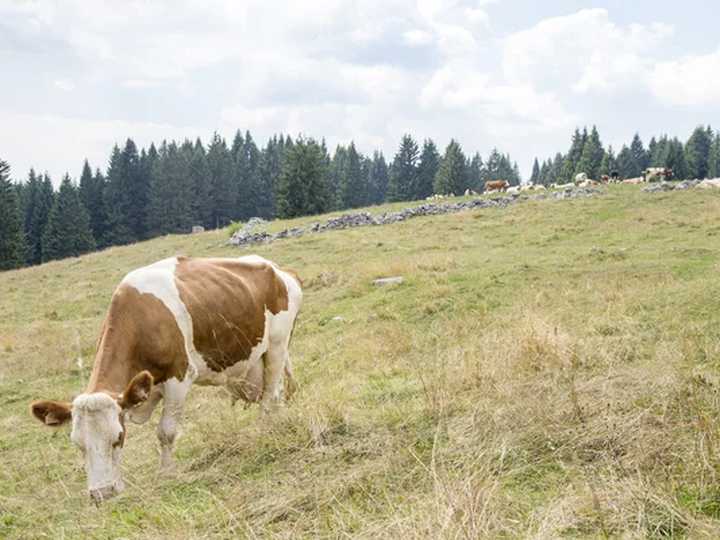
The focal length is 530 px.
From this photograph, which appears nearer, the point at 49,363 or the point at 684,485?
the point at 684,485

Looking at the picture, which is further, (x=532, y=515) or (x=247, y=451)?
(x=247, y=451)

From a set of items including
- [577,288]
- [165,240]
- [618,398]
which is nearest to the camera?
[618,398]

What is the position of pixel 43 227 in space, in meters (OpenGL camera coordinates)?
(-40.31, 5.43, -68.31)

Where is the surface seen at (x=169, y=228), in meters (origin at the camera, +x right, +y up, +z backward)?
(-24.89, 5.39, -69.58)

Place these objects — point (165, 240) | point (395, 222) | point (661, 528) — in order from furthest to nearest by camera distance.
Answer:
point (165, 240), point (395, 222), point (661, 528)

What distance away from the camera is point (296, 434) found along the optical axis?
4.45 meters

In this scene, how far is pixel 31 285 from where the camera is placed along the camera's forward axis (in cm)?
2575

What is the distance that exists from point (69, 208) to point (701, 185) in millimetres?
63519

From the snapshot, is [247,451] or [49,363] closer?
[247,451]

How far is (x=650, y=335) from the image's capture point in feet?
21.1

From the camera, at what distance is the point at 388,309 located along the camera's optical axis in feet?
35.9

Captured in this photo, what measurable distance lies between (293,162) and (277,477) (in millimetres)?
55179

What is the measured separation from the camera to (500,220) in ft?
79.7

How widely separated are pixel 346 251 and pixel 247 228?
12.2m

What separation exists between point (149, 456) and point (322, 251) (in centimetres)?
1663

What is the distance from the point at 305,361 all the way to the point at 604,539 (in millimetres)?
6661

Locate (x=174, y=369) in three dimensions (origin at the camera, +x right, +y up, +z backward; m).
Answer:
(-1.79, -0.96, -5.14)

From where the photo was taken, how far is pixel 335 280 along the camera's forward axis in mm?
15157

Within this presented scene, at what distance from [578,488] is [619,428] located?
3.64ft

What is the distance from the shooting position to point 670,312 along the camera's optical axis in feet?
24.5

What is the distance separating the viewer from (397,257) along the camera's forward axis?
18.1 m

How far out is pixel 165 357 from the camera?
504 centimetres
